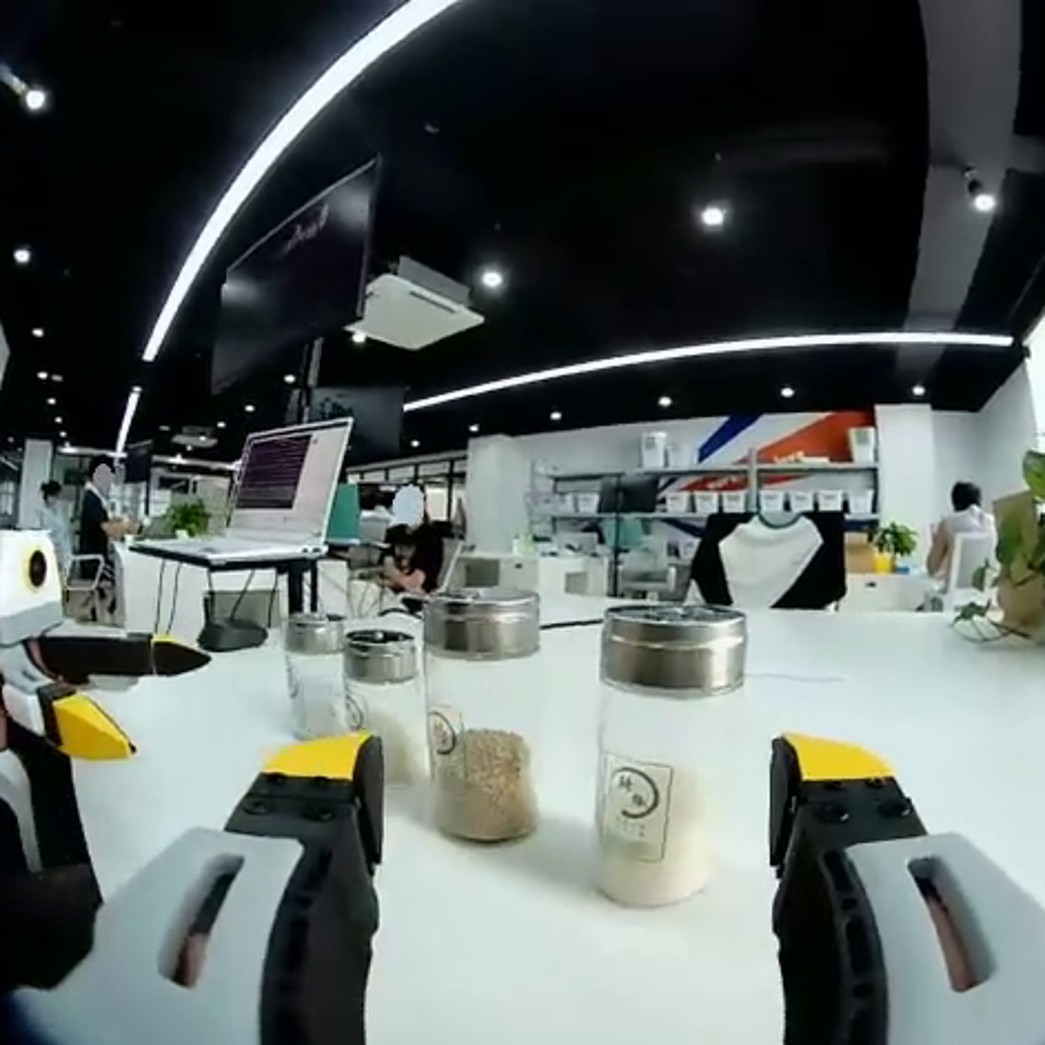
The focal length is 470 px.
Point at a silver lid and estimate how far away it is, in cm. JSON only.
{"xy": [657, 648], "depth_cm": 14.3}
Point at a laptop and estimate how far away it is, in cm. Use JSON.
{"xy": [287, 478], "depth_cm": 78.2}
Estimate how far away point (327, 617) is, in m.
0.294
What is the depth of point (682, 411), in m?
5.588
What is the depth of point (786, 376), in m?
4.747
